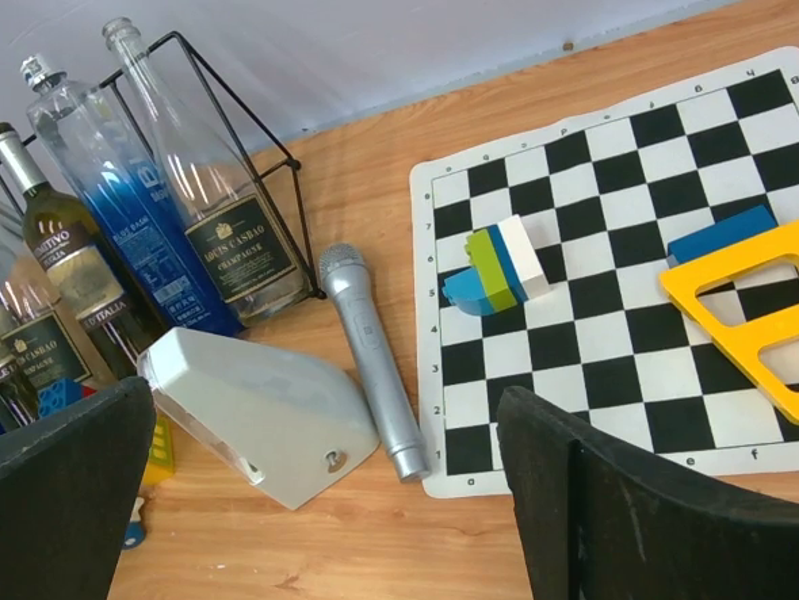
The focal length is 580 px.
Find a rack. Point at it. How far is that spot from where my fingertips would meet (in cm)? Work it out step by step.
Where the fingertips would meet: at (323, 392), depth ~ 14.9 cm
Rack: at (171, 37), depth ~ 53.5 cm
Forward = object depth - fingertip depth = 53.5 - 14.9 = 38.6 cm
Right of the fingertips ~ -15.6 cm
Down from the fingertips ~ -28.2 cm
Distance = sqrt(forward**2 + right**2 + down**2) = sqrt(38.6**2 + (-15.6)**2 + (-28.2)**2) = 50.3 cm
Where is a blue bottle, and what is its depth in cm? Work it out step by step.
Pixel: (102, 159)
Edge pixels: (97, 219), (162, 176)
Size in the image = sqrt((162 - 97)**2 + (219 - 176)**2) = 78 px
True size ~ 7.4 cm
Distance = focal length * true size / size in the image = 580 * 7.4 / 78 = 55.0 cm
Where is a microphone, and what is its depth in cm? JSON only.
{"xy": [346, 283], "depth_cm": 53.5}
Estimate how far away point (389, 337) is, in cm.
53.5
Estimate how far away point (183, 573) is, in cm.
53.5
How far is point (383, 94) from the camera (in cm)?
67.9
